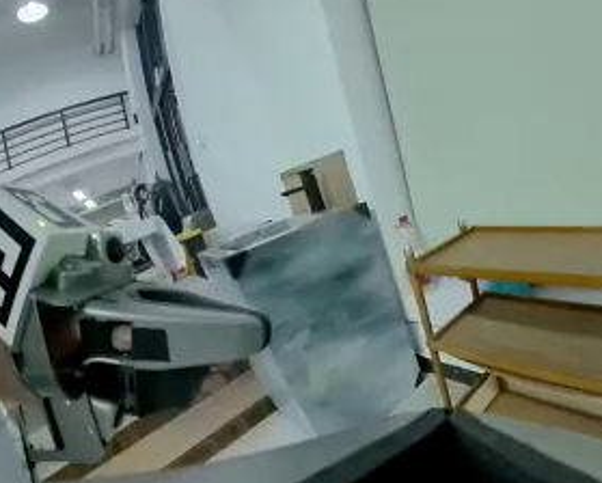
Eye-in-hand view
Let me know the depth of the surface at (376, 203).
The camera is 4 ft from the surface at (376, 203).
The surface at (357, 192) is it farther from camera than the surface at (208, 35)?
No
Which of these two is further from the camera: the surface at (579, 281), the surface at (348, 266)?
The surface at (348, 266) is further away.
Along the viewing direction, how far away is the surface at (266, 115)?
5 ft or so.
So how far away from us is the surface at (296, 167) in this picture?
Depth: 5 ft.
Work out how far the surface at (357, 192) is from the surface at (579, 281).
Close to 3 ft.
